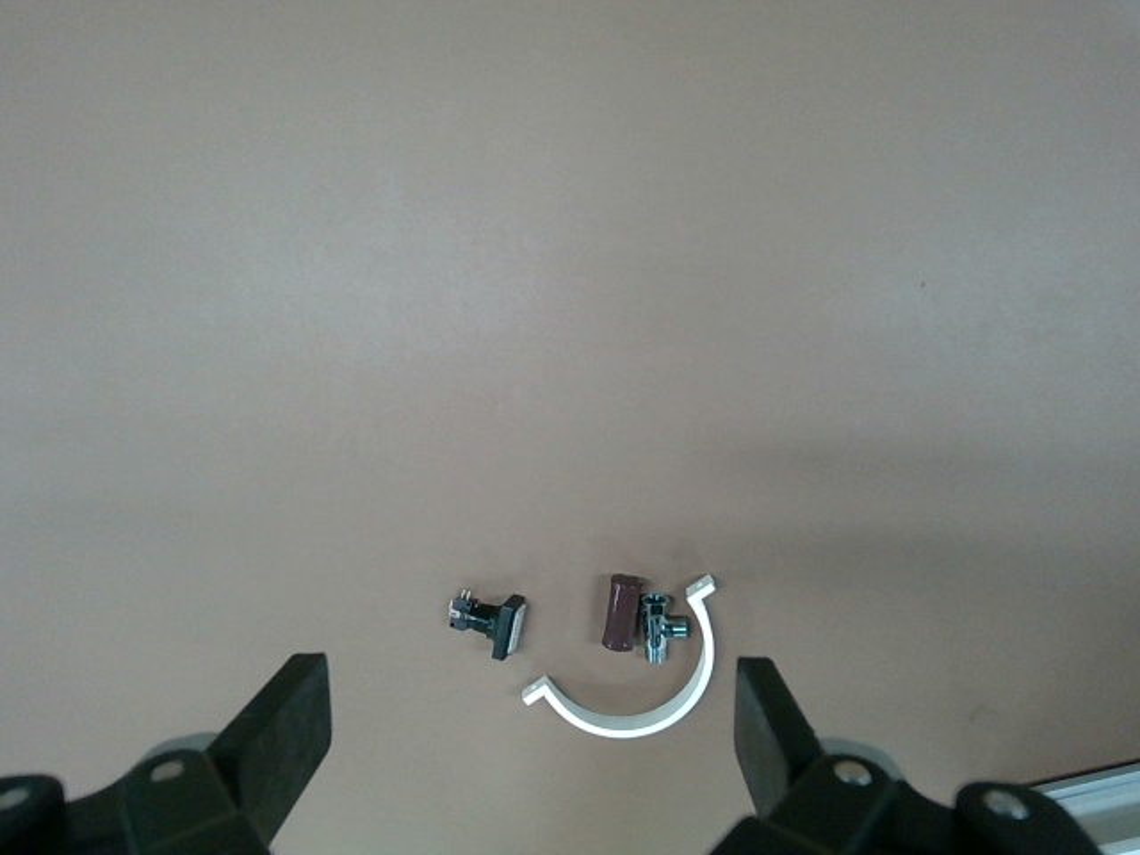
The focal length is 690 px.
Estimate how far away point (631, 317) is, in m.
0.59
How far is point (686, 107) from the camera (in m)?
0.57
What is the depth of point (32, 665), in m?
0.66
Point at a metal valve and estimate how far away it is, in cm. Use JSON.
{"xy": [656, 629], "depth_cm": 60.2}
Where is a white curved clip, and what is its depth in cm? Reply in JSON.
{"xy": [622, 727], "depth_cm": 61.8}
